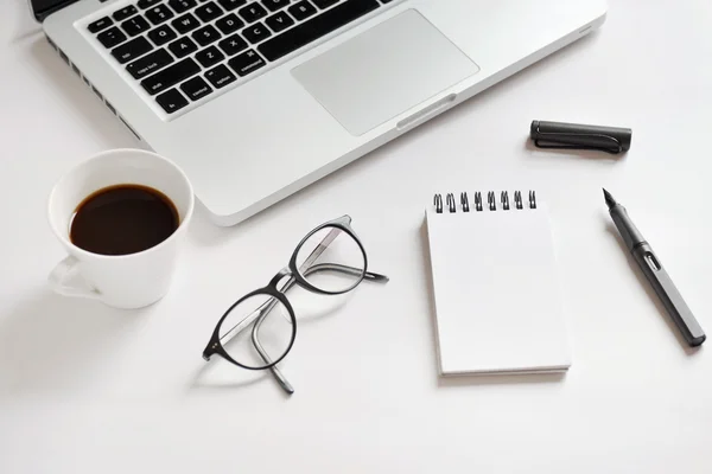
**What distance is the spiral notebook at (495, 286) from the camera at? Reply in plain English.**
That's 0.843 metres.

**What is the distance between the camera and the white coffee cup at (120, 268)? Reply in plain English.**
About 0.786 metres.

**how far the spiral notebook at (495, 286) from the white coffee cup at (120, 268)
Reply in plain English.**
I get 0.225 metres.

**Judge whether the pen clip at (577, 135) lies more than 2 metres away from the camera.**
no

